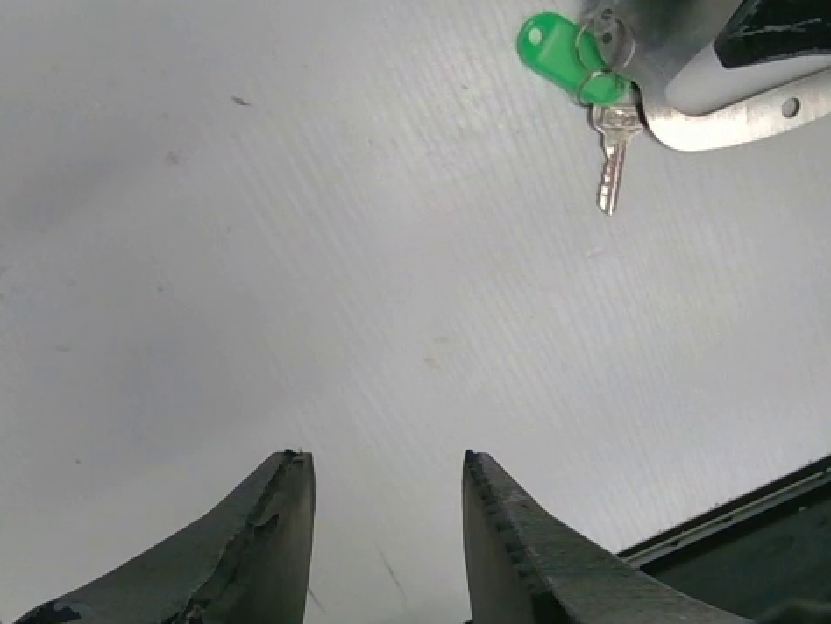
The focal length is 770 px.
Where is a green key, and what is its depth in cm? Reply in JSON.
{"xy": [551, 34], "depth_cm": 29.6}
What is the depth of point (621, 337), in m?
0.345
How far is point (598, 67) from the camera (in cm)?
30.0
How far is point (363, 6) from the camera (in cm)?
29.2
